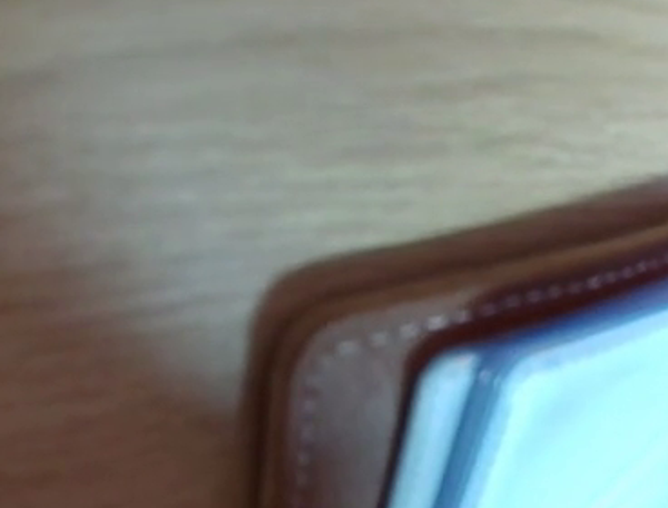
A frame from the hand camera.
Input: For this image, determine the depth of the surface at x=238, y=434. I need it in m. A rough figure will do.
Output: 0.06 m.
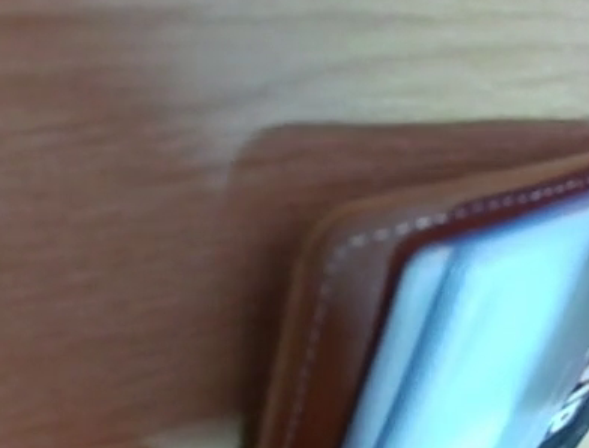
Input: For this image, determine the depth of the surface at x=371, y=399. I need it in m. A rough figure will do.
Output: 0.08 m.
